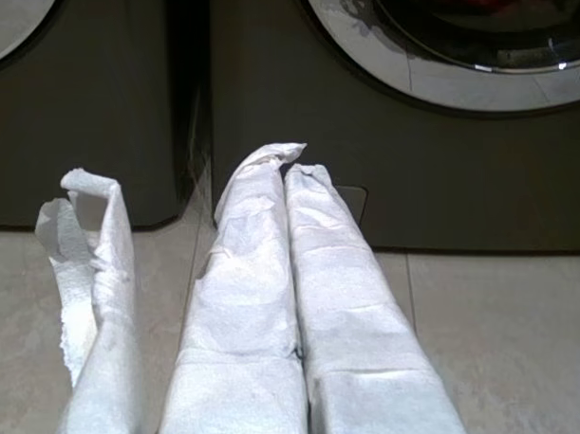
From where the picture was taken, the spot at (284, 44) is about 28.6 inches away.
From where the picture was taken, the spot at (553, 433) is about 33.1 inches away.
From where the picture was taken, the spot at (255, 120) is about 32.1 inches away.
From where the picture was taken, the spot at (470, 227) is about 38.3 inches away.
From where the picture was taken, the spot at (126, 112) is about 32.4 inches away.
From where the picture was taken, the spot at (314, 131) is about 32.5 inches away.
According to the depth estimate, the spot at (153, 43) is 29.8 inches from the camera.
